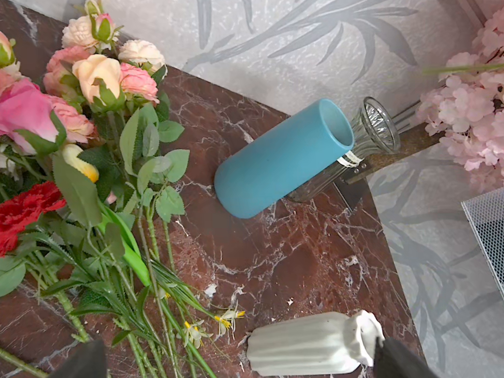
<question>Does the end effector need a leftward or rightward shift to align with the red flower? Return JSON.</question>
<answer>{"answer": "left"}</answer>
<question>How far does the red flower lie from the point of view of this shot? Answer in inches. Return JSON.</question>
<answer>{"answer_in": 10.4}</answer>
